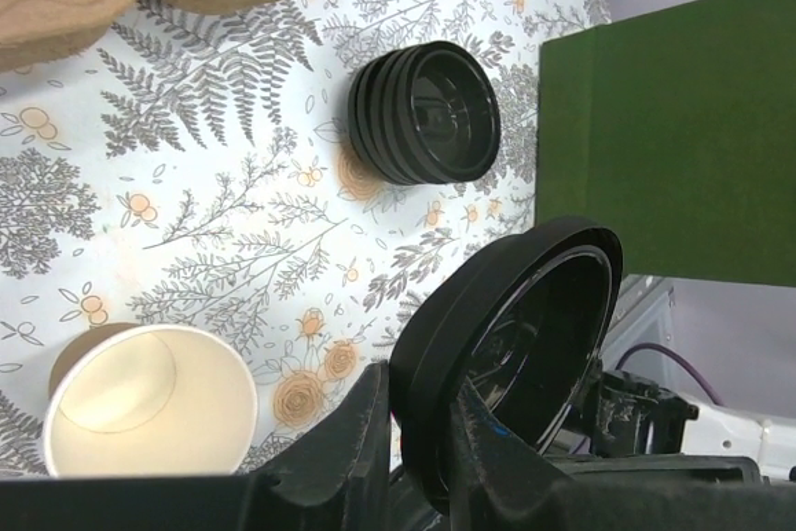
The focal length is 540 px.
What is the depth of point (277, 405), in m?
0.373
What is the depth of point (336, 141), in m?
0.376
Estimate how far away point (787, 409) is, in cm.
69.5
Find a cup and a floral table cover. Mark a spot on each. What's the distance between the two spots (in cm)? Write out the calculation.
Cup: pixel (150, 399), depth ≈ 31.7 cm
Floral table cover: pixel (180, 179), depth ≈ 31.1 cm
Offset across the image ≈ 13.0 cm
Depth offset = 31.7 − 31.1 = 0.6 cm
Distance = √(offset across the image² + depth offset²) = √(13.0² + 0.6²) = 13.0 cm
